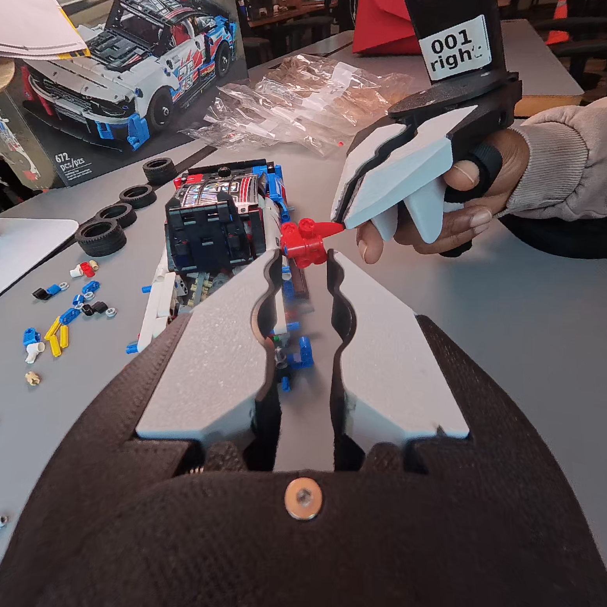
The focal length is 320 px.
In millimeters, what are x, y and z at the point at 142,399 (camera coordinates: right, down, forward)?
(-35, 21, 72)

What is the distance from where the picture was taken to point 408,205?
0.161 metres

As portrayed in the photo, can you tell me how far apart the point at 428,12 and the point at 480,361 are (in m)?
0.221

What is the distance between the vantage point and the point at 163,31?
17.92 inches

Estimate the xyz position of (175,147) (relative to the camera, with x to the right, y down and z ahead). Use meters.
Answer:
(-0.230, -0.284, 0.552)

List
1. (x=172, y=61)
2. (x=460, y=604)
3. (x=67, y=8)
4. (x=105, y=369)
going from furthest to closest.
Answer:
1. (x=172, y=61)
2. (x=67, y=8)
3. (x=105, y=369)
4. (x=460, y=604)

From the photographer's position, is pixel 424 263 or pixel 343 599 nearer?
pixel 343 599

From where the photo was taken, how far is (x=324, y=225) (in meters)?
0.138

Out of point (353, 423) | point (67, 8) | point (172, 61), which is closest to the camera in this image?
point (353, 423)

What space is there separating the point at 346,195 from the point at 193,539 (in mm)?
140

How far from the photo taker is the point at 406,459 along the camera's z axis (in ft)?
0.218

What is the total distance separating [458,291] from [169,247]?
0.229 metres

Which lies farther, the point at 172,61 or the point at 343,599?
the point at 172,61

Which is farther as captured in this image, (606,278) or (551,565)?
(606,278)

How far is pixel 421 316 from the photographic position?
0.095 meters

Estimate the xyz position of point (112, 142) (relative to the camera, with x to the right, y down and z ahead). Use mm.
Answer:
(-298, -254, 479)

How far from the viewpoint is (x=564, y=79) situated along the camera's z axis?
1.749 feet

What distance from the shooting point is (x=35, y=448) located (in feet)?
0.648

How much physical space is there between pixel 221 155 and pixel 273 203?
279mm

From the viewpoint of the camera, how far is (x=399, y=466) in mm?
60

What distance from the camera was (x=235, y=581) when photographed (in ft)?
0.146

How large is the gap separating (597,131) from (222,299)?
0.313m

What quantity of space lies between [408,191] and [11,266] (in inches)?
15.63
